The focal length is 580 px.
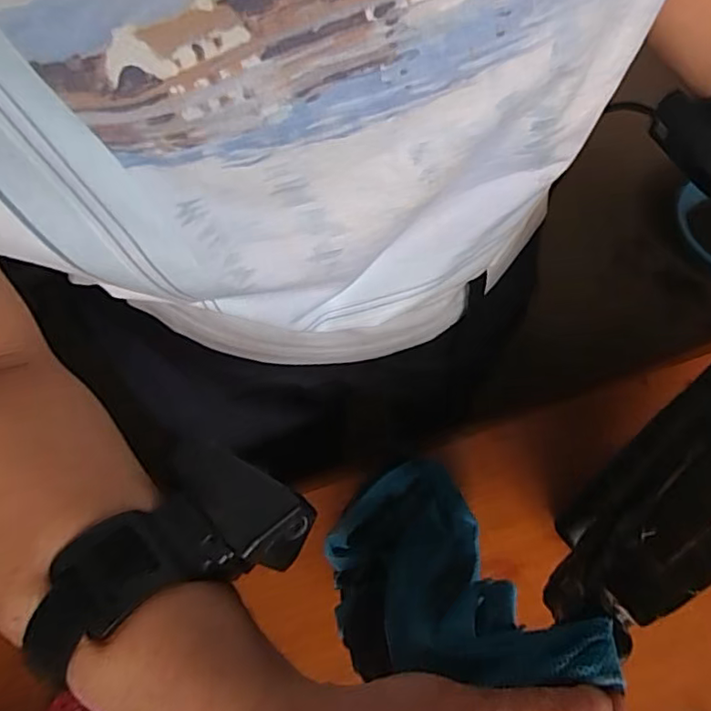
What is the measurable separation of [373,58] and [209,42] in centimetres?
5.0

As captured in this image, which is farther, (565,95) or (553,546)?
(553,546)

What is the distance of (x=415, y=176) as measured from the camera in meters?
0.230

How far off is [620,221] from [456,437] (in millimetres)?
1317

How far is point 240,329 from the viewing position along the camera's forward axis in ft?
1.164

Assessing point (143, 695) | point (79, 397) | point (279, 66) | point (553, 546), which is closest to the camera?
point (279, 66)

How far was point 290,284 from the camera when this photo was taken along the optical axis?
0.266 meters

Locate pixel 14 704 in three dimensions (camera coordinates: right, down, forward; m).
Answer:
(-0.237, 0.245, 0.455)

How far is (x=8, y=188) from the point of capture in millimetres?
183

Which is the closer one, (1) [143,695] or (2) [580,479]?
(1) [143,695]

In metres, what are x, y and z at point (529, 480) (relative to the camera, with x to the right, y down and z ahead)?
(0.151, 0.104, 0.483)

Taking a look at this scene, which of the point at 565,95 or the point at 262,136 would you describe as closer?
the point at 262,136

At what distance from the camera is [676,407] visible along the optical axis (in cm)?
43.3

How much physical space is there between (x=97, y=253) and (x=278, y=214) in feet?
0.222

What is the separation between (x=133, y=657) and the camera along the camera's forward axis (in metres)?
0.206

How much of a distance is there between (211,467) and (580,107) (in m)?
0.229

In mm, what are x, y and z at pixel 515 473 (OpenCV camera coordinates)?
(140, 99, 487)

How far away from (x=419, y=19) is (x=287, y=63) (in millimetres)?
44

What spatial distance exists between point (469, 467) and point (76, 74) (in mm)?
411

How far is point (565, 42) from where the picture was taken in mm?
196

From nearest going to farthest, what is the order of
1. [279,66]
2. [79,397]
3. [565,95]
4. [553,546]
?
[279,66]
[565,95]
[79,397]
[553,546]

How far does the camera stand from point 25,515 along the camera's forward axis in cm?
23.1

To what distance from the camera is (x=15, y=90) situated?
175 mm
